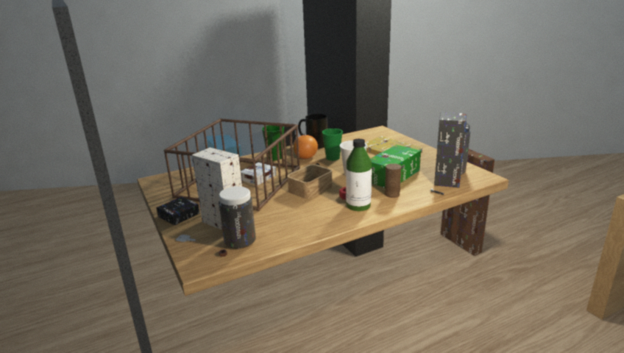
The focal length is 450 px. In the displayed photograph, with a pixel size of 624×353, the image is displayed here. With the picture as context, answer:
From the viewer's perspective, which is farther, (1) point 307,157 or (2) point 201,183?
(1) point 307,157

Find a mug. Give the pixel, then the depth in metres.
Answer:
(315, 127), 1.537 metres

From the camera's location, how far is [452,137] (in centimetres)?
119.7

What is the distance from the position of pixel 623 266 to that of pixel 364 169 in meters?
1.558

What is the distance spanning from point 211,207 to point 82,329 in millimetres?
1500

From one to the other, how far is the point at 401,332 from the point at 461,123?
3.949ft

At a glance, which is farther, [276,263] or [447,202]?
[447,202]

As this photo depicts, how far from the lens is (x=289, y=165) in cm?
141.7

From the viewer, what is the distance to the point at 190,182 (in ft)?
4.339

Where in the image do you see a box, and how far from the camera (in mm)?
[178,210], 1127 mm

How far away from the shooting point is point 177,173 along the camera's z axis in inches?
55.84

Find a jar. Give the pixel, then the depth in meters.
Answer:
(237, 217), 0.972 meters

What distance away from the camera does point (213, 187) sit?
1.047m

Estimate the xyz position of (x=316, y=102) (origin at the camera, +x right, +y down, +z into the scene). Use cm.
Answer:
(2.3, -42.6, 258.9)

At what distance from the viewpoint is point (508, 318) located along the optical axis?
2.093 m

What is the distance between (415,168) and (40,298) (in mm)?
2104

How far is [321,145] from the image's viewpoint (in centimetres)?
156.5

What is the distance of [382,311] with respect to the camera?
85.26 inches

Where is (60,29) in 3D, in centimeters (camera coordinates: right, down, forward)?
(-36.1, -21.1, 64.6)

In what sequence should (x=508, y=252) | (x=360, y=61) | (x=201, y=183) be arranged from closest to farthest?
(x=201, y=183)
(x=360, y=61)
(x=508, y=252)
